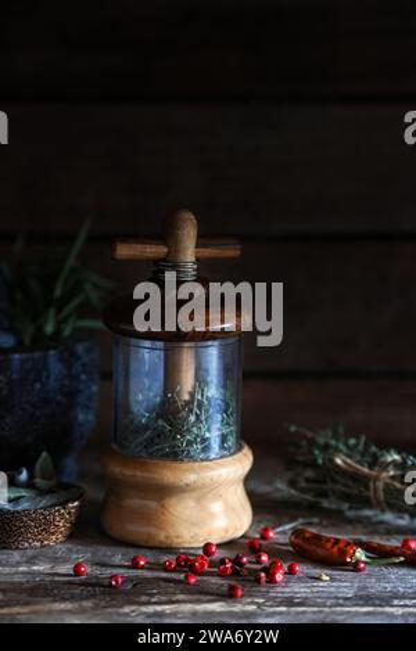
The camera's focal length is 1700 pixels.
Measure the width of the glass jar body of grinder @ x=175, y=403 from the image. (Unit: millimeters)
Approx. 64 mm.

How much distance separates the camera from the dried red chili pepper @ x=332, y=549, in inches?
Approx. 32.7 in.

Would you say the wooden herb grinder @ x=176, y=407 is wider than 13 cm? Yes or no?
No.

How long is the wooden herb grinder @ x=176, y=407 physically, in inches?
Approx. 6.6 in.

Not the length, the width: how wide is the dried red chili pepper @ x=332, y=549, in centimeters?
Approx. 1.4 cm.

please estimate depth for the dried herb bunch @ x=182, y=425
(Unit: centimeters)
Approx. 85.5 cm.

